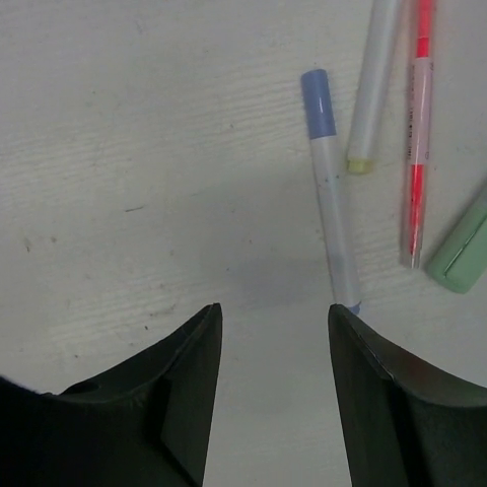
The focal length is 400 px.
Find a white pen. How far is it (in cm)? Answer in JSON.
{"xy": [327, 154], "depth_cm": 19.6}
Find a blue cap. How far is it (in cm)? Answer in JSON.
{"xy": [316, 91], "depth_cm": 18.8}
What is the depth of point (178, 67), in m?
0.19
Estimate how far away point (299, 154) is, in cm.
19.8
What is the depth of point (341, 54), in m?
0.19
